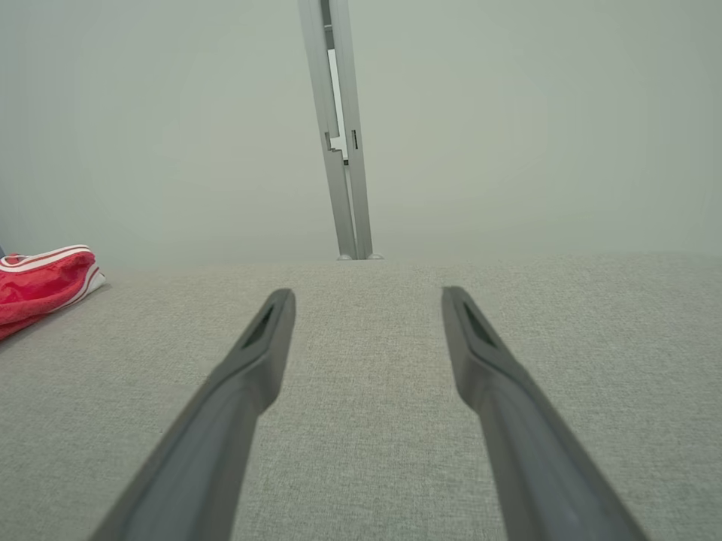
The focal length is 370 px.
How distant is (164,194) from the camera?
2.739ft

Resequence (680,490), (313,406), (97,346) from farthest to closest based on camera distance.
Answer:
1. (97,346)
2. (313,406)
3. (680,490)

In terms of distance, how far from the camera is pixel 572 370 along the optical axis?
0.918 feet

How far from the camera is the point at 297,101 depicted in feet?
2.297

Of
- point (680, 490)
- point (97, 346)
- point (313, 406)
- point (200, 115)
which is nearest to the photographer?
point (680, 490)

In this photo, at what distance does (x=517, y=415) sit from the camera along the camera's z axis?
0.224 feet

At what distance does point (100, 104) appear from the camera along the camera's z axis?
0.759 metres

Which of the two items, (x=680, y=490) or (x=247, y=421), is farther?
(x=680, y=490)

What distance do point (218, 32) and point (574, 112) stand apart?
65.3 cm

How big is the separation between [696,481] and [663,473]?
0.051ft

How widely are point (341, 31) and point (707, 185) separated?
27.97 inches

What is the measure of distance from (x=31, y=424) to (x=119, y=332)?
119mm

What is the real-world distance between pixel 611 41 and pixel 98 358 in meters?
0.834

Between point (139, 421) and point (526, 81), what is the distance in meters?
0.721

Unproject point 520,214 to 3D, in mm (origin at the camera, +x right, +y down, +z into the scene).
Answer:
(315, -110, 734)

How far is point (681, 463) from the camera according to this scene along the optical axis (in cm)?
21.0

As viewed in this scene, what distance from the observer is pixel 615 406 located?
0.249 metres

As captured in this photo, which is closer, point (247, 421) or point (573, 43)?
point (247, 421)

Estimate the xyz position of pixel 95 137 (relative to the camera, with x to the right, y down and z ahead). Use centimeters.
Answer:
(-58.9, -29.5, 79.5)

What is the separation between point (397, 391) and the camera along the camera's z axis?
27.8 centimetres

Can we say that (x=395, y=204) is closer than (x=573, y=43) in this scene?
No

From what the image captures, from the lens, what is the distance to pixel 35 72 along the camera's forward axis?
0.745 m

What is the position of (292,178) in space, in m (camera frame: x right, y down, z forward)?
(-0.143, -0.193, 0.773)
